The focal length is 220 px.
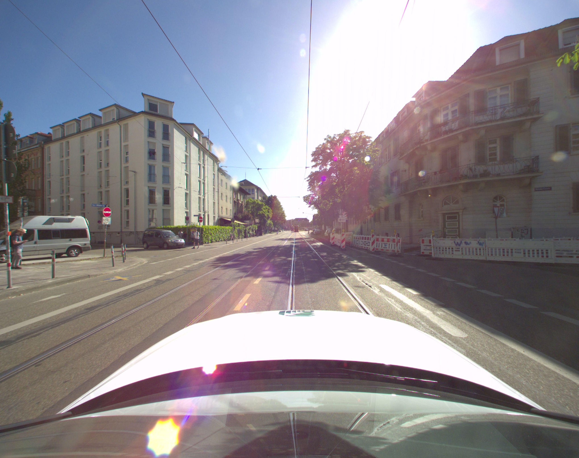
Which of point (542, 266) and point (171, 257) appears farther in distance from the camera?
point (171, 257)

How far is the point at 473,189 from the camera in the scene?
14425mm

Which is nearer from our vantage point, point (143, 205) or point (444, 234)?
point (444, 234)

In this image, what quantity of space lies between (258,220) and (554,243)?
160 feet

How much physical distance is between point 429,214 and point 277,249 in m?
12.2

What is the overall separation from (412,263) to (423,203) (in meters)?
10.7

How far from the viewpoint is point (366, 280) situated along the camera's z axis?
634cm

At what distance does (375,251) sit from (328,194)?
11277mm

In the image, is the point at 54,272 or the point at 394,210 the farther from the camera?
the point at 394,210

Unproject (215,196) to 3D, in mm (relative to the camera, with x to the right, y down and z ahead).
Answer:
(-15208, -6098, 42342)

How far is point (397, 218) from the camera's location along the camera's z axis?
22.2 meters

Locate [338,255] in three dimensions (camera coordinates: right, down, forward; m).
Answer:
(2.57, 1.54, 12.22)

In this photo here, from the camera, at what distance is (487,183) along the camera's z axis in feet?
46.3

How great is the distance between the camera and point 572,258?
8.99 meters

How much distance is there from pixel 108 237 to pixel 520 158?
42.0 meters

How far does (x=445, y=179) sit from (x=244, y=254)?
1523cm

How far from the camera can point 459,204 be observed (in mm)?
15294

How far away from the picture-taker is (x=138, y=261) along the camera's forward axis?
1183 centimetres

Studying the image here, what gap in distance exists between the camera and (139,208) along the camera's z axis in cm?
2611

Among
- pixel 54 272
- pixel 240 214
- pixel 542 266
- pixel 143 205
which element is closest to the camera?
pixel 54 272

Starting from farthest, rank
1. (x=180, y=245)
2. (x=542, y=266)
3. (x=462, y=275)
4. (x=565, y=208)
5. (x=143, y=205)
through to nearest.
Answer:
(x=143, y=205) > (x=180, y=245) > (x=565, y=208) > (x=542, y=266) > (x=462, y=275)

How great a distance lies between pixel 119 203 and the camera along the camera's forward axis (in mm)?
27640

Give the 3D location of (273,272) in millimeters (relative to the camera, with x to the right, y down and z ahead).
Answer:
(-691, 1544, 7496)
